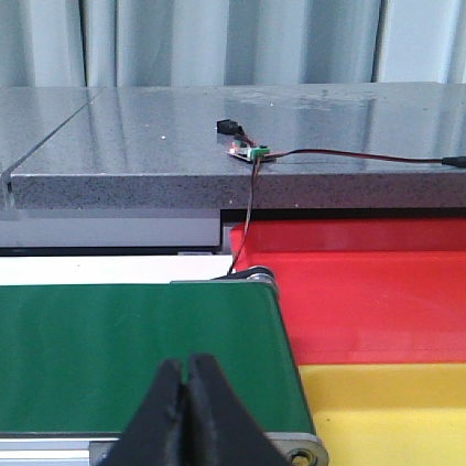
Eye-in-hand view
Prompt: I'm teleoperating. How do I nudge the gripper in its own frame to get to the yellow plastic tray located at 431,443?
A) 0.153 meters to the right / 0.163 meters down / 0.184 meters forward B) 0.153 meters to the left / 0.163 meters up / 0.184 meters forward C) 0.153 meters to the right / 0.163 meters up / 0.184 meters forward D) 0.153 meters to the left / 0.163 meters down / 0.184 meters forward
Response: A) 0.153 meters to the right / 0.163 meters down / 0.184 meters forward

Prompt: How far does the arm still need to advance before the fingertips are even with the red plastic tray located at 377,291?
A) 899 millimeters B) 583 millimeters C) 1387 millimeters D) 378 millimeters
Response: D) 378 millimeters

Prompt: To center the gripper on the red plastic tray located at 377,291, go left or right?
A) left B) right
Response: B) right

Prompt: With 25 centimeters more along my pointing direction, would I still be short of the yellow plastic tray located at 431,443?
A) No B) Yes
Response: A) No

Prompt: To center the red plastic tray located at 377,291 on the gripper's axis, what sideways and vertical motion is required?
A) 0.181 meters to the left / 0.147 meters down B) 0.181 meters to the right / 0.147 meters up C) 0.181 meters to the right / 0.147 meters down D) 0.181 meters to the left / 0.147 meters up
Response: C) 0.181 meters to the right / 0.147 meters down

